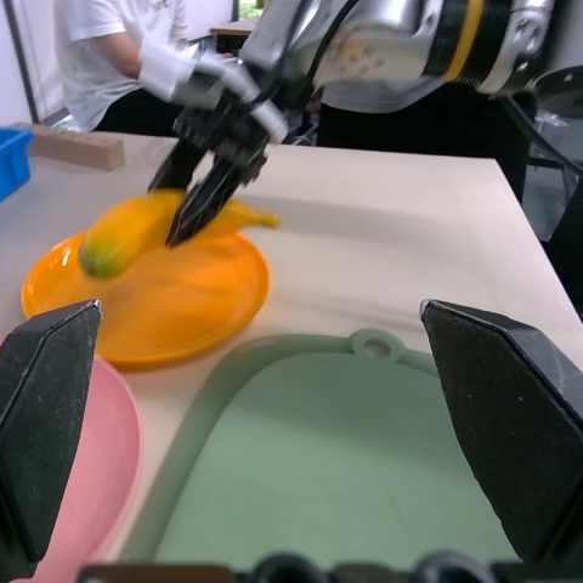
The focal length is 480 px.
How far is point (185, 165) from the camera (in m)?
0.36
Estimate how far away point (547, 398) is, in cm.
6.4
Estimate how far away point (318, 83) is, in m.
0.31
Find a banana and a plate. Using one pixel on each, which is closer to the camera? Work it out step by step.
Banana: pixel (132, 230), depth ≈ 31.9 cm
Plate: pixel (190, 296), depth ≈ 39.6 cm
Depths: 31.9 < 39.6
Answer: banana
